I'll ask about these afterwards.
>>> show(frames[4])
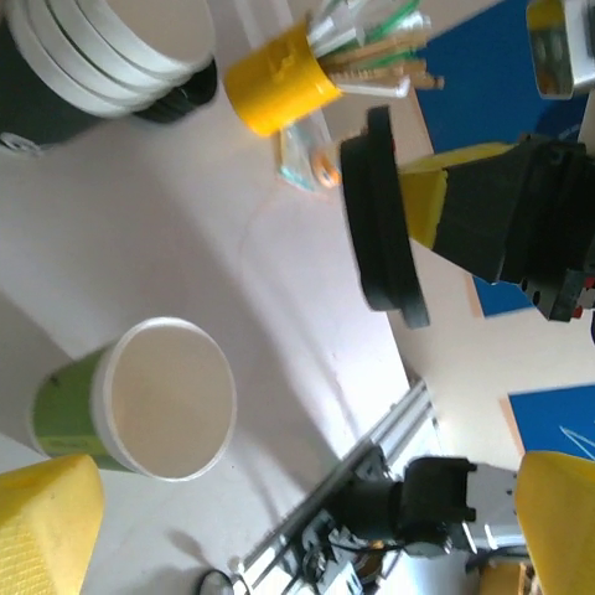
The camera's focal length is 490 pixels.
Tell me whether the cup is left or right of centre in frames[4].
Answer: Left.
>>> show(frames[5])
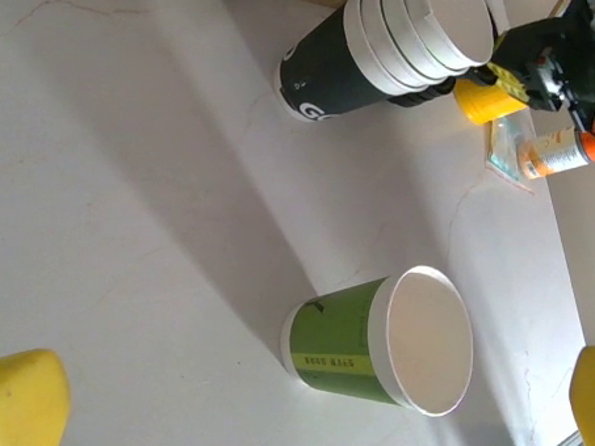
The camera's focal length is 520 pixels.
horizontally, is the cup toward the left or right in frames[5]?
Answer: Right.
